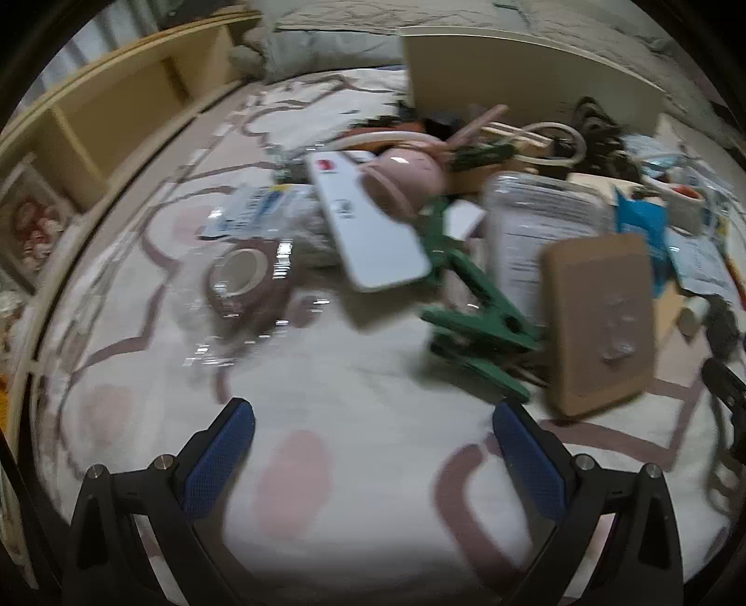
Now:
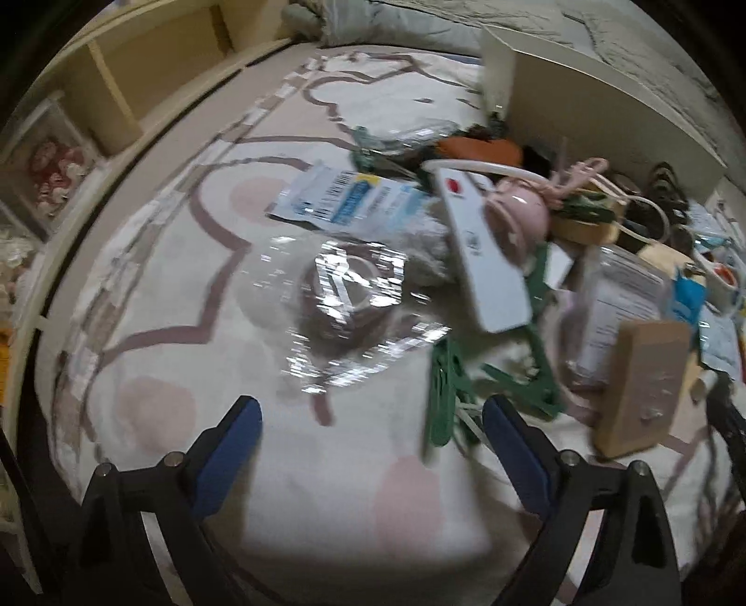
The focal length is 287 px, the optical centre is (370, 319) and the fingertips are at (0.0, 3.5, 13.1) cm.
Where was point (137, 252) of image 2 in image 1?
[100, 286]
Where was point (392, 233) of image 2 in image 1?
[282, 222]
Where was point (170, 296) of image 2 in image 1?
[122, 317]
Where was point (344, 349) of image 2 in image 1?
[234, 332]
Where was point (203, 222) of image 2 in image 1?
[149, 252]
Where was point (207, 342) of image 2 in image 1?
[145, 348]
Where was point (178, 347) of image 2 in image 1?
[124, 356]
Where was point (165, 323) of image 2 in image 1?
[117, 339]
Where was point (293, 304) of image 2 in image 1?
[203, 303]
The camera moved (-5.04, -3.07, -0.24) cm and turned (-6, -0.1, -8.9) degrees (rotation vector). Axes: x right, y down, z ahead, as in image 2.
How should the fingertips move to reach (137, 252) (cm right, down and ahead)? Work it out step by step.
In image 1: (100, 286)
Lens distortion: too large to triangulate
Estimated depth ≈ 16.7 cm
Right of the camera ≈ -18.5 cm
Down from the camera ≈ -5.3 cm
Offset = (right, down, depth) − fingertips = (-18.5, -5.3, 16.7) − (0.0, 3.5, 13.1) = (-18.5, -8.8, 3.6) cm
Is that point where the fingertips would close? no
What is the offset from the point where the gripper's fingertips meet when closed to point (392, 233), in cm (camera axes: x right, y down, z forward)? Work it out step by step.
In image 1: (282, 222)
Lens distortion: too large to triangulate
Estimated depth ≈ 15.2 cm
Right of the camera = (x − centre x) × depth ÷ focal length = (392 − 370) × 15.2 ÷ 287 = 1.2 cm
Down from the camera = (y − centre y) × depth ÷ focal length = (233 − 319) × 15.2 ÷ 287 = -4.6 cm
Offset = (right, down, depth) − fingertips = (1.2, -4.6, 15.2) − (0.0, 3.5, 13.1) = (1.2, -8.1, 2.1) cm
Is that point where the fingertips would close? no
